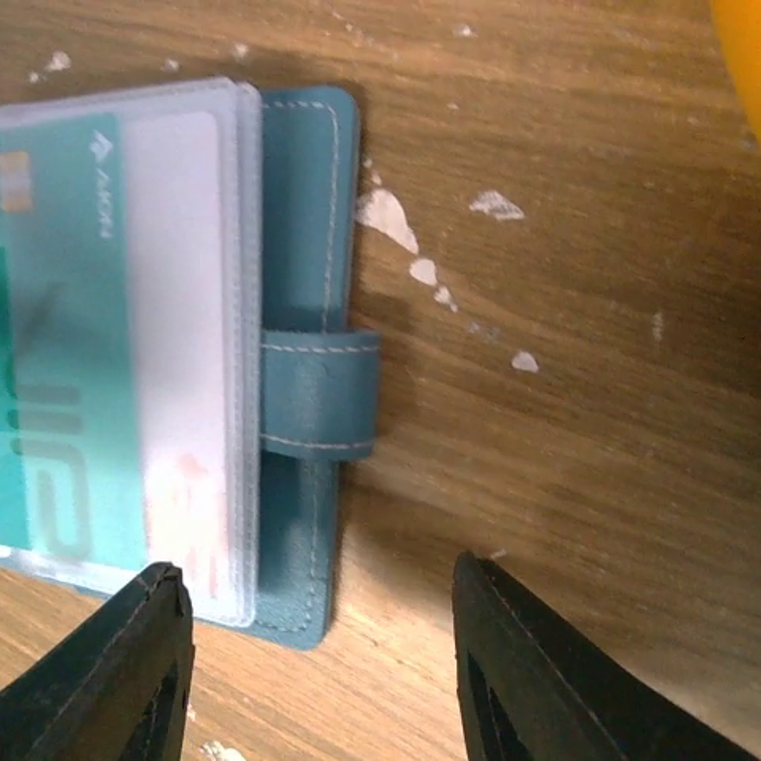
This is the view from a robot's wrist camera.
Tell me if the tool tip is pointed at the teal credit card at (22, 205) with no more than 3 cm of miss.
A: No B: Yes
A
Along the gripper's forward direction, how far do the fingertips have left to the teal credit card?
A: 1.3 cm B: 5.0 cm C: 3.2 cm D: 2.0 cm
B
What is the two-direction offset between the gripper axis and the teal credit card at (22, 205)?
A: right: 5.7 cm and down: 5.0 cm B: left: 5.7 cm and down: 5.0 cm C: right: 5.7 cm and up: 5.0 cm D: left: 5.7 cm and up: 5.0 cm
D
